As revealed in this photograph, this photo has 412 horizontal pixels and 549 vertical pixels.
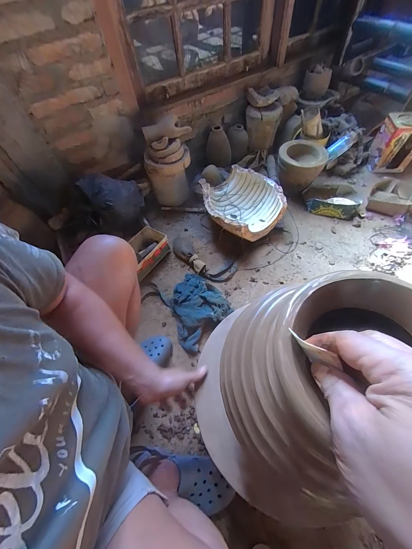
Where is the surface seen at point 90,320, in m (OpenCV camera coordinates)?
(-0.201, 0.080, 0.397)

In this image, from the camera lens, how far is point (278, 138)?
1288mm

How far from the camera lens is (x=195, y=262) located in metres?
0.916

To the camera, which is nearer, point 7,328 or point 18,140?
point 7,328

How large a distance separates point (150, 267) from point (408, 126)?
1320mm

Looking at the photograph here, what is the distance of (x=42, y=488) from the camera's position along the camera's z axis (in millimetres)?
198

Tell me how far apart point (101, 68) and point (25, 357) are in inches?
40.14

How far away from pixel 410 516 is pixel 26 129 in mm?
1185

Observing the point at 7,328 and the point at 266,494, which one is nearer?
the point at 7,328

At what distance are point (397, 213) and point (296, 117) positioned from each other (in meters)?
0.706

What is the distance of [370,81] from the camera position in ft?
3.796

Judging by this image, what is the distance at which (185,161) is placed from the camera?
98.7 cm

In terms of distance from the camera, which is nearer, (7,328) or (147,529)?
(7,328)

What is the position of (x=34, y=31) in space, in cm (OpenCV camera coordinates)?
(-50.4, -71.6, 68.6)

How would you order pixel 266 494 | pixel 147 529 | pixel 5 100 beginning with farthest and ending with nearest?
1. pixel 5 100
2. pixel 266 494
3. pixel 147 529

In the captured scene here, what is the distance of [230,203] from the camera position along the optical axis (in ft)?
3.542

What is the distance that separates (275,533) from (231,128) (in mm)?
1562

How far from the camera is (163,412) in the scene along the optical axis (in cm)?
69.0

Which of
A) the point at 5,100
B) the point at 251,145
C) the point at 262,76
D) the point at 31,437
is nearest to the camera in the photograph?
the point at 31,437

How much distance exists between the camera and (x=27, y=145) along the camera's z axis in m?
0.841

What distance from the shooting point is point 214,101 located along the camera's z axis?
1.102 m

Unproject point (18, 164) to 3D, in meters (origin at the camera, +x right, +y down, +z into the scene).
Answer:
(-0.683, -0.404, 0.847)

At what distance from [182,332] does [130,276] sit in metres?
0.357
